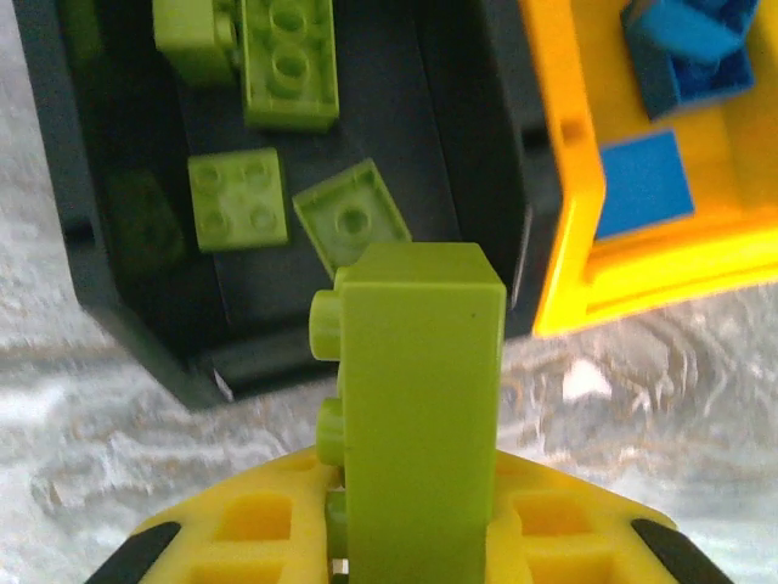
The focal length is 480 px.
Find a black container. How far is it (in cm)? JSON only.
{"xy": [441, 104], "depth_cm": 17.9}
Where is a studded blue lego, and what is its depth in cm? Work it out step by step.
Pixel: (647, 183)
Edges: (623, 142), (646, 226)
Size in the image = √((646 − 623)² + (226 − 142)²) = 87 px
Actual size ≈ 3.0 cm
Depth = focal length × actual size ÷ size in the image = 480 × 3.0 ÷ 87 = 16.6 cm
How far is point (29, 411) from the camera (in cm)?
18.5
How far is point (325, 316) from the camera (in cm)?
6.1
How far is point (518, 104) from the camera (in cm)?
11.8
